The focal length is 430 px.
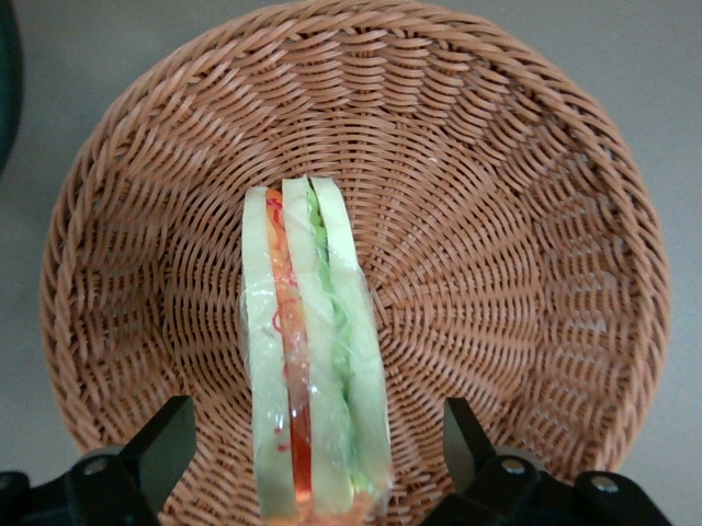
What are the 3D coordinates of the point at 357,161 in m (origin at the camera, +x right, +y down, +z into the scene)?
(0.002, -0.058, 0.229)

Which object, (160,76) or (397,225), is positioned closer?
(160,76)

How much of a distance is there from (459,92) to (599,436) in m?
0.182

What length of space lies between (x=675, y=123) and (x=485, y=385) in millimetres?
186

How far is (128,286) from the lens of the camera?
223mm

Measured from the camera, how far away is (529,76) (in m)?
0.183

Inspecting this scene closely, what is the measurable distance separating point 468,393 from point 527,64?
0.567 ft

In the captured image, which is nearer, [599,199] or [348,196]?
[599,199]

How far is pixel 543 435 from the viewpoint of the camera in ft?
0.748

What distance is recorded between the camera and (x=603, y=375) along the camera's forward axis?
0.692ft

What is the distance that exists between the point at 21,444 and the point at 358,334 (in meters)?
0.242

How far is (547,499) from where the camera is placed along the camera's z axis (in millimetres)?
99

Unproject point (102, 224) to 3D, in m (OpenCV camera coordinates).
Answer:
(-0.119, -0.021, 0.201)

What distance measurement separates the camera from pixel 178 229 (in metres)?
0.232

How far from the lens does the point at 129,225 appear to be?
21.3 cm

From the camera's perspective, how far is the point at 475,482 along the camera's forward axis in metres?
0.099

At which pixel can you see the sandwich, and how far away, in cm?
(312, 372), 15.0 cm

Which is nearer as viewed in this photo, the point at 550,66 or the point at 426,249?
the point at 550,66
